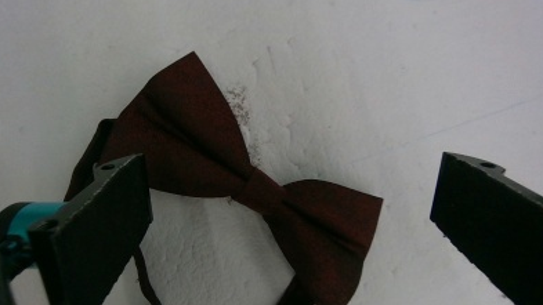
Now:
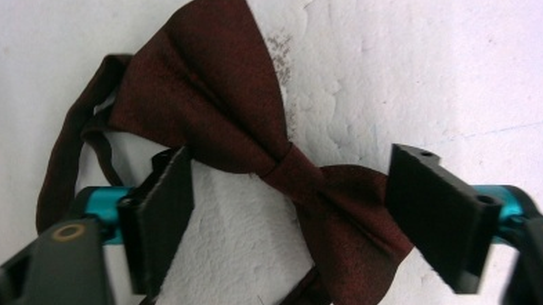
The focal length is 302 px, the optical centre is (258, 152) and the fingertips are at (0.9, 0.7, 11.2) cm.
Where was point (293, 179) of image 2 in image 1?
[261, 193]
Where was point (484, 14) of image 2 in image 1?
[392, 50]
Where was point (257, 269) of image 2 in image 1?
[247, 284]
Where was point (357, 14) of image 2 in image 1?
[294, 63]
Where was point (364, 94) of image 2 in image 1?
[311, 123]
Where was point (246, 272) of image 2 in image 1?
[238, 288]
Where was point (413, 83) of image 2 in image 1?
[350, 108]
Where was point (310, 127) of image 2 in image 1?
[272, 155]
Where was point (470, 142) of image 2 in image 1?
[406, 149]
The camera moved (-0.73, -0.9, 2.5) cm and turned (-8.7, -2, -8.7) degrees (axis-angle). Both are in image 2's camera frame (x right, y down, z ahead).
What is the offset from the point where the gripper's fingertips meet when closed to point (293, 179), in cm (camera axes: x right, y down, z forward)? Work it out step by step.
In image 1: (261, 193)
Lens distortion: small
Without the rotation = (261, 193) rotated by (8.7, 2, 8.7) degrees = (269, 148)
Shift in y = 148 - 179 = -31 px
Pixels from centre = 148 - 152 = -4 px
Depth = (focal length * move down - pixels from centre * move ahead) / shift = (302 * (-0.9) - (-4) * 2.5) / (-31) = (-271.8 - (-10)) / (-31) = -261.8 / (-31) = 8.4 cm
Right of the camera = (x - centre x) * depth / focal length = (293 - 258) * 8.4 / 302 = 1.0 cm
Down from the camera = (y - centre y) * depth / focal length = (179 - 152) * 8.4 / 302 = 0.8 cm
From the fingertips = (right, down, depth) - fingertips = (1.0, 0.8, 8.4) - (0.9, 0.7, 11.2) = (0.1, 0.1, -2.8) cm
If I closed now, would that point be between the fingertips? maybe
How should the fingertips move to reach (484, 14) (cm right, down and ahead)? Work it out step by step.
In image 1: (392, 50)
Lens distortion: small
Without the rotation = (392, 50) rotated by (8.7, 2, 8.7) degrees = (432, 18)
Shift in x = 432 - 484 = -52 px
Pixels from centre = 432 - 258 = 174 px
Depth = (focal length * move right - pixels from centre * move ahead) / shift = (302 * (-0.73) - 174 * 2.5) / (-52) = (-220.46 - 435) / (-52) = -655.46 / (-52) = 12.6 cm
Right of the camera ~ 9.6 cm
Down from the camera ~ -5.9 cm
From the fingertips = (right, down, depth) - fingertips = (9.6, -5.9, 12.6) - (0.9, 0.7, 11.2) = (8.7, -6.6, 1.4) cm
If I closed now, would that point be between the fingertips? no
